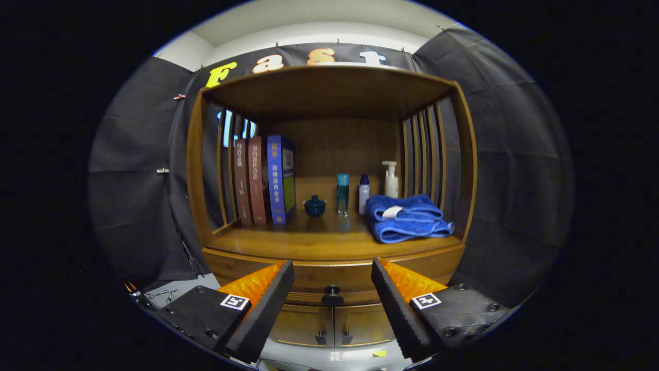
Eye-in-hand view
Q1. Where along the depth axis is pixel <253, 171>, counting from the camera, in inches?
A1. 15.9 in

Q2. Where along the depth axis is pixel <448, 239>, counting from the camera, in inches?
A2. 10.8 in

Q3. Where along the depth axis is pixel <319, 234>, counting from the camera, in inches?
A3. 14.4 in

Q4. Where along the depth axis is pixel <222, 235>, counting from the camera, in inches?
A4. 12.6 in

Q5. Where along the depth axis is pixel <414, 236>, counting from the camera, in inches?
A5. 11.6 in

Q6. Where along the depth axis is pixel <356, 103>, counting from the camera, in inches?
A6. 15.8 in

